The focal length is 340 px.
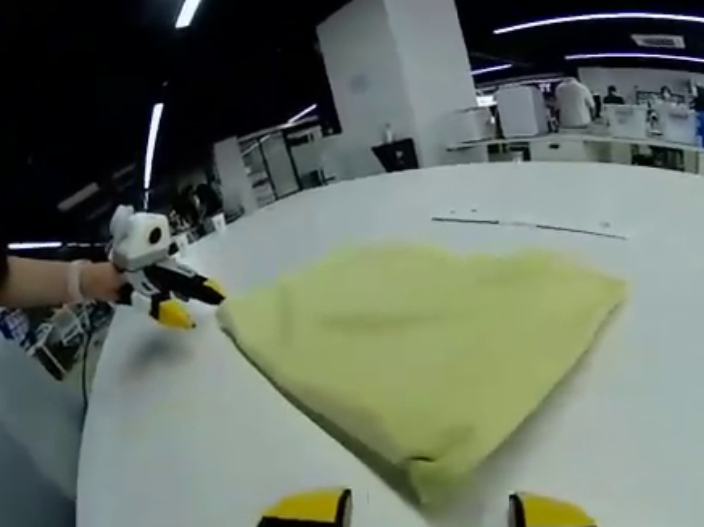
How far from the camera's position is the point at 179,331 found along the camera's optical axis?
1.399 ft

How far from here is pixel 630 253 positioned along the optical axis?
24.4 cm

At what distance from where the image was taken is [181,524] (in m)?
0.13

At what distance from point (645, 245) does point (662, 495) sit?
0.916ft

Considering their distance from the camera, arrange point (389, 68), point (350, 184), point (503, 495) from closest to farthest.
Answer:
point (503, 495) → point (350, 184) → point (389, 68)

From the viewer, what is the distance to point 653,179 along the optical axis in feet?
1.61

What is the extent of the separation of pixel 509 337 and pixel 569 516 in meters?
0.13

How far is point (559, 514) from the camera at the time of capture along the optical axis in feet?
0.20

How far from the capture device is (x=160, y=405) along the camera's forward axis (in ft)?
0.85

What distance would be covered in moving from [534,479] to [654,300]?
175mm

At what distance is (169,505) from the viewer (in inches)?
5.79

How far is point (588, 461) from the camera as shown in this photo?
0.316 feet

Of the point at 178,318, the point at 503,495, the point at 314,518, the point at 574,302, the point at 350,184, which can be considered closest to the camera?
the point at 314,518

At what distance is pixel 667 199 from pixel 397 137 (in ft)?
8.93

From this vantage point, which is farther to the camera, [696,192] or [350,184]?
[350,184]

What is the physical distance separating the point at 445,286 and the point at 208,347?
25.2cm

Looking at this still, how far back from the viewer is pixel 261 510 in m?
0.13

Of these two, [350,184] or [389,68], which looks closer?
[350,184]

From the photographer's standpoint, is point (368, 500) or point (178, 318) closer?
point (368, 500)

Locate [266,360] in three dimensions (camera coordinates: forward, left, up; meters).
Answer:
(0.263, 0.071, -0.075)

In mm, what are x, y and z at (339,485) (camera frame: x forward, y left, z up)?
(133, 10, -101)

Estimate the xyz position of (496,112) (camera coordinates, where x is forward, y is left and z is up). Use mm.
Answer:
(2217, -1000, 1195)

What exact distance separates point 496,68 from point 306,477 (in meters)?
6.87
